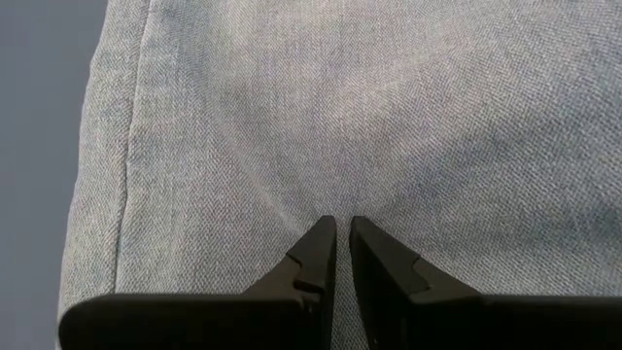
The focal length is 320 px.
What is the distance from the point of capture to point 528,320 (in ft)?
0.112

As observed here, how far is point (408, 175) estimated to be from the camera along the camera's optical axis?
0.352ft

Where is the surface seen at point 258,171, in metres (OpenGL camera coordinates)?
(-0.021, 0.002, -0.121)

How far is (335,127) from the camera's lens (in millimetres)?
119

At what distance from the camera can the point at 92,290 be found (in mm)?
111

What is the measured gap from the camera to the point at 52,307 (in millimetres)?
122

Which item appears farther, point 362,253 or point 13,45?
point 13,45

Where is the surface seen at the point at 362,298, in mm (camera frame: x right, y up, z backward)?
(16, -37, -96)

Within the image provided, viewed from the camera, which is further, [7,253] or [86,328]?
[7,253]

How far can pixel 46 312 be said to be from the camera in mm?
122

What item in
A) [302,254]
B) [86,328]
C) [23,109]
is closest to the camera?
[86,328]

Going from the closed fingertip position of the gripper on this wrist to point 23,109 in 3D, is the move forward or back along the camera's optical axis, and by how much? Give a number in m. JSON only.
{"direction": "forward", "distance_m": 0.049}

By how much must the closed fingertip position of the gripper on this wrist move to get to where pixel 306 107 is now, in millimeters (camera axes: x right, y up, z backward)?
(-13, 46, -16)

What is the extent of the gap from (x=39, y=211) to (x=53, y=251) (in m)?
0.021

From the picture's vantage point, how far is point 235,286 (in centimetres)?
10.6

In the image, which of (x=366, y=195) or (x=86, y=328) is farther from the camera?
(x=366, y=195)

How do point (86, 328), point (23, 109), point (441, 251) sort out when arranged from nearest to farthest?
1. point (86, 328)
2. point (441, 251)
3. point (23, 109)

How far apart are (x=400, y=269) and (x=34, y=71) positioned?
0.685 ft

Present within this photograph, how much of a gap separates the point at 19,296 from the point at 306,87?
0.469 ft

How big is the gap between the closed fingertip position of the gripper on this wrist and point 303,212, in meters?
0.015

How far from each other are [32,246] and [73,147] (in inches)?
1.81

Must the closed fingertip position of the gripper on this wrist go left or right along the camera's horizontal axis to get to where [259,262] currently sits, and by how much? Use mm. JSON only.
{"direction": "left", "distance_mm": 28}

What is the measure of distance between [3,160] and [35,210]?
0.120 ft

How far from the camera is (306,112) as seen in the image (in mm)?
124

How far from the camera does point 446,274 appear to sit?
0.216ft

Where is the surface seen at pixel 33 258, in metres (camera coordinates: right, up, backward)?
(-0.116, -0.034, -0.130)
